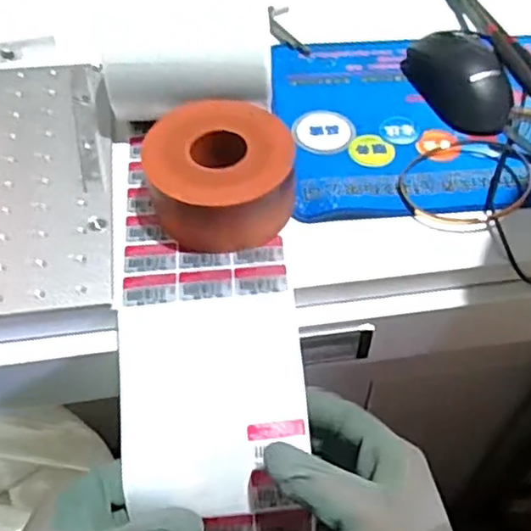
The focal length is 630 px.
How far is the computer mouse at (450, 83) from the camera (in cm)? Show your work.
Opposite edges: (403, 74), (506, 74)
Real span: about 8.5 cm
Apparent span = 506 - 403 = 103 px
Depth = focal length * real span / apparent span = 630 * 8.5 / 103 = 52.0 cm
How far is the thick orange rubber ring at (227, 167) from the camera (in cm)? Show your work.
Opposite edges: (140, 161), (295, 161)
Real span: about 10.6 cm
Apparent span = 295 - 140 = 155 px
Depth = focal length * real span / apparent span = 630 * 10.6 / 155 = 43.1 cm
